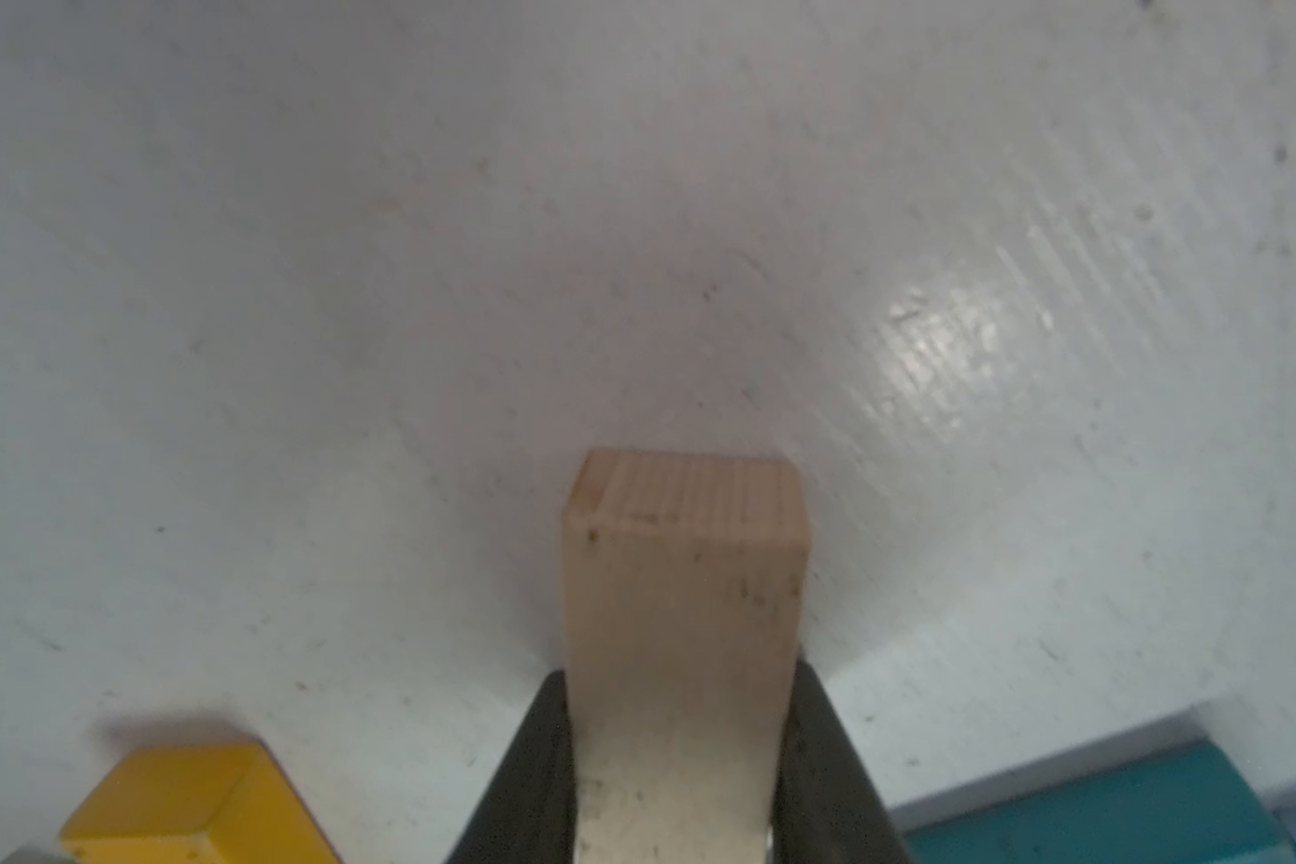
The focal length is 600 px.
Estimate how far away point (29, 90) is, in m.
0.063
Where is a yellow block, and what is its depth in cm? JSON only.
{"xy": [186, 804], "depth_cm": 9.9}
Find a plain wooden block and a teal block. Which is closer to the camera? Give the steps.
Plain wooden block: pixel (684, 530), depth ~ 6.5 cm
Teal block: pixel (1164, 812), depth ~ 9.0 cm
Depths: 6.5 < 9.0
Answer: plain wooden block
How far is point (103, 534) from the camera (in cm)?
8.7
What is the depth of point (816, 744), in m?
0.074
